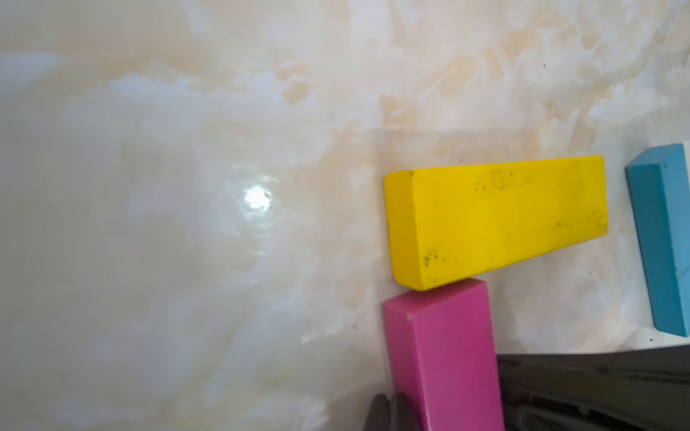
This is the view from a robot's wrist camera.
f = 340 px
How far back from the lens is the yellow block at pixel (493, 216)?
9.2 centimetres
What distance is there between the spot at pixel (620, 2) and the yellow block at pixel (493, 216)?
14.0 centimetres
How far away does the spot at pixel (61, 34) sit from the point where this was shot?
7.0 centimetres
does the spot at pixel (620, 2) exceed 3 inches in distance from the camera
Yes
